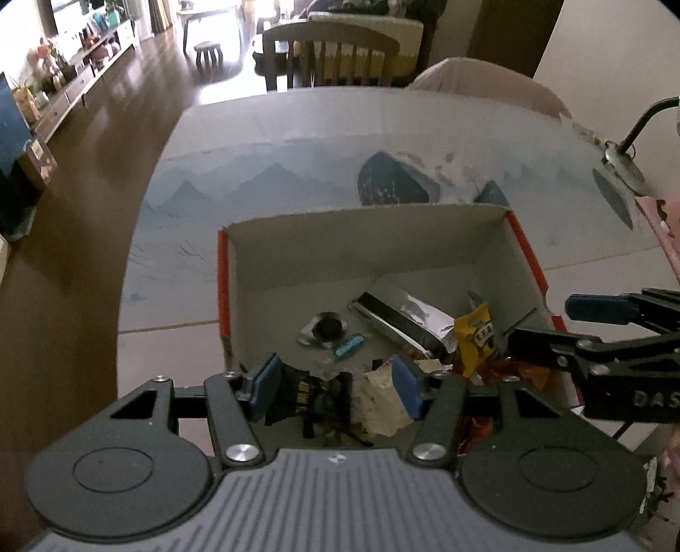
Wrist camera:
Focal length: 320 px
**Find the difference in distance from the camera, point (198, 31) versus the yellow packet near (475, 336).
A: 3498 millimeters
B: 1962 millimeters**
B

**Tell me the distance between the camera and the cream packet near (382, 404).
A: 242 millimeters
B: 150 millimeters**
A

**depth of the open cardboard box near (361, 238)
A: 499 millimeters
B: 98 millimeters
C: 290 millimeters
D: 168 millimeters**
C

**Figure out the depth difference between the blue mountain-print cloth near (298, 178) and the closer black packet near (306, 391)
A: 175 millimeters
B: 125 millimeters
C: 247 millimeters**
A

